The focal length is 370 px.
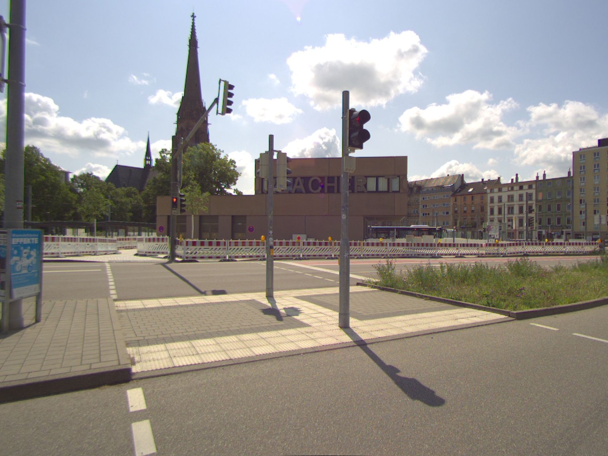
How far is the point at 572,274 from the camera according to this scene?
38.7ft

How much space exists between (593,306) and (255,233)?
88.9 feet

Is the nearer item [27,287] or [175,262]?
[27,287]

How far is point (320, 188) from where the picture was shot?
31.6 meters

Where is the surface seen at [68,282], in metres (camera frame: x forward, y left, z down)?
(9.92, 5.96, 1.33)

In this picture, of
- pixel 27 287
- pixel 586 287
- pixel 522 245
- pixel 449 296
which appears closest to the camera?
pixel 27 287

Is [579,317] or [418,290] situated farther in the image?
[418,290]

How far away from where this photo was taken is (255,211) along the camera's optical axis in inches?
1279

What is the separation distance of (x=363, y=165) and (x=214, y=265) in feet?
62.3

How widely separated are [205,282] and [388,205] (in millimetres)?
22262

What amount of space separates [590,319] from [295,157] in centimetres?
2724

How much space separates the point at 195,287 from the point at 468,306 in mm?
6394

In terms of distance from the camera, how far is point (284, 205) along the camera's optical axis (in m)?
31.9

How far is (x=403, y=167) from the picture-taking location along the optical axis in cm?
2999

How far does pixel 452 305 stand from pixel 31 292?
22.9 ft

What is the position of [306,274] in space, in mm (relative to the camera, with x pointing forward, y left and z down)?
(12334, -88, 1469)

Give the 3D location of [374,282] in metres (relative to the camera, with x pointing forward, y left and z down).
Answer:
(10.14, -1.95, 1.42)

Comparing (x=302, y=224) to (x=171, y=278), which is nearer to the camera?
(x=171, y=278)

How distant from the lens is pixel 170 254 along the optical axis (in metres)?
19.7

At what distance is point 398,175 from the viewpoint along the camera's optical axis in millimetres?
30092

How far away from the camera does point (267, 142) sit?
27.6 feet

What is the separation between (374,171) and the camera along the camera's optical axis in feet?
100

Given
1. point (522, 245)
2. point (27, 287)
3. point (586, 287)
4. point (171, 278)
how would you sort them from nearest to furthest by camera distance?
point (27, 287) → point (586, 287) → point (171, 278) → point (522, 245)
